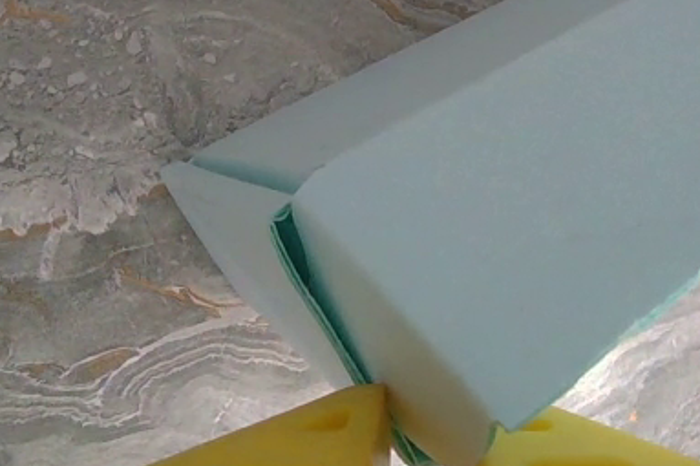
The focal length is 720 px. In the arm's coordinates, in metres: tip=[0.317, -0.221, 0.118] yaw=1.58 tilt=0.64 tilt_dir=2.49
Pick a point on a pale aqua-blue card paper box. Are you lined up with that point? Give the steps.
Pale aqua-blue card paper box: pixel (452, 225)
Where the gripper would land if lowered straight down: (421, 428)
Offset right in the picture ≈ -0.003 m
Offset up in the picture ≈ 0.027 m
Picture right, in the arm's axes = (cos(yaw), sin(yaw)) = (cos(1.58), sin(1.58)) = (-0.009, 1.000)
Picture up, in the arm's axes = (-sin(yaw), cos(yaw)) = (-1.000, -0.009)
Move = offset right * picture right + offset up * picture up = -0.003 * (-0.009, 1.000) + 0.027 * (-1.000, -0.009) = (-0.027, -0.003) m
Target = tip + move = (0.317, -0.221) + (-0.027, -0.003) = (0.290, -0.224) m
Length of the move = sqrt((-0.027)^2 + (-0.003)^2) = 0.027 m
Lined up (within 0.02 m)? 0.027 >= 0.02, so no
